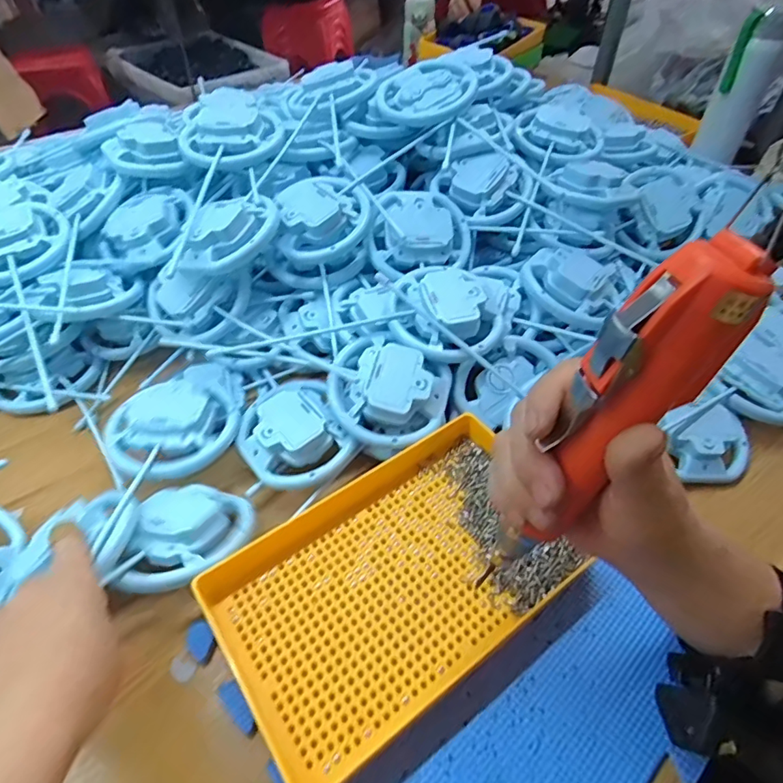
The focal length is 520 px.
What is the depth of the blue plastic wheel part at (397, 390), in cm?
42.8
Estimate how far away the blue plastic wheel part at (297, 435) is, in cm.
42.2
